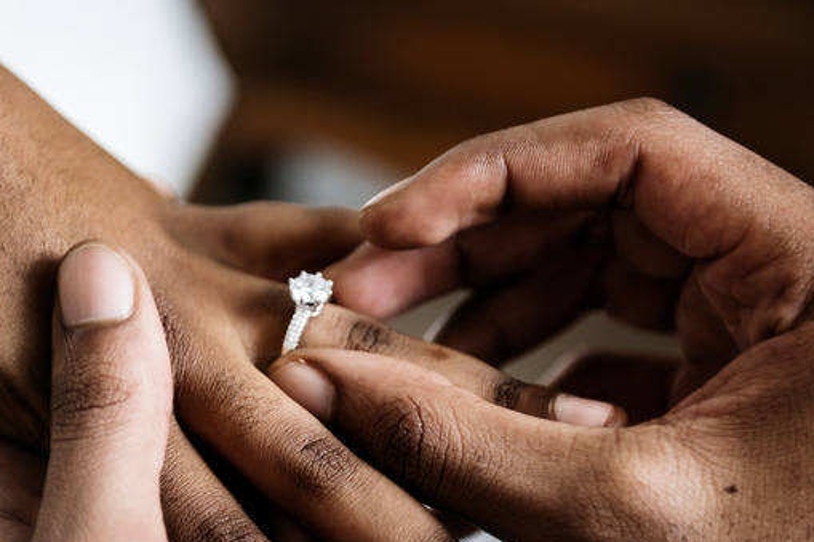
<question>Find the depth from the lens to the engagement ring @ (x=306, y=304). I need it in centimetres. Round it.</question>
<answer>roughly 23 centimetres</answer>
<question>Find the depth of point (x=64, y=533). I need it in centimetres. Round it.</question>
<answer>roughly 18 centimetres</answer>
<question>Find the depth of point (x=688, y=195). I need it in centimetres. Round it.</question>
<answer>roughly 22 centimetres</answer>
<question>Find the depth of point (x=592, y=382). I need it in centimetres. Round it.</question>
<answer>roughly 29 centimetres</answer>
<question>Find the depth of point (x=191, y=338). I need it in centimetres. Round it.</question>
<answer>roughly 23 centimetres</answer>
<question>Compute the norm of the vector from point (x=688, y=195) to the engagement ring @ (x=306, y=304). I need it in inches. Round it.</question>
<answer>roughly 3 inches</answer>
